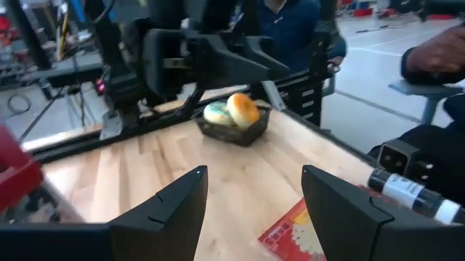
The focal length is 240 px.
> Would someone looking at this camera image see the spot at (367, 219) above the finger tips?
no
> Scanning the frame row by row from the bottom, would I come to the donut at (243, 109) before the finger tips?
no
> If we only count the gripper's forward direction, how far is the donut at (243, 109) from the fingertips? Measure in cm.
36.9 centimetres
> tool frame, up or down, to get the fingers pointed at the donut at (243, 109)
down
